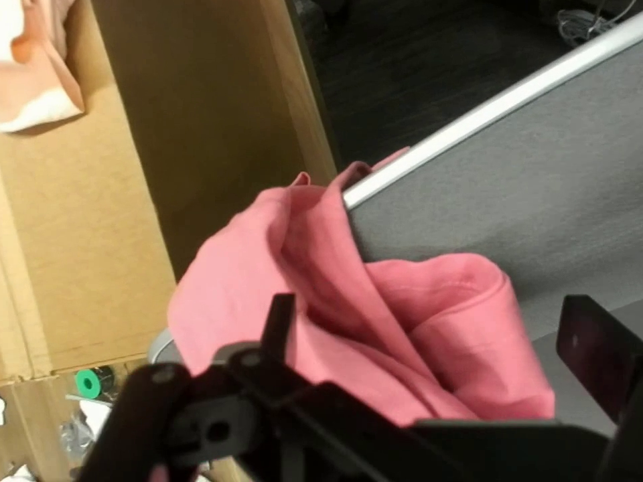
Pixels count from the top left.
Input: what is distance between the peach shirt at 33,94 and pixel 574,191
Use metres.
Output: About 0.362m, straight-line.
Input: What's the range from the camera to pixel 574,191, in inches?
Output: Approximately 6.8in.
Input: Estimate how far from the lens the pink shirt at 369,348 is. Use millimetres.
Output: I'd estimate 182mm.
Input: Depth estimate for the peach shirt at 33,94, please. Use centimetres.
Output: Depth: 36.0cm.
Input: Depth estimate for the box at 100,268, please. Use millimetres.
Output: 385mm.
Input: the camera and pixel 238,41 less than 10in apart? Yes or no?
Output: No
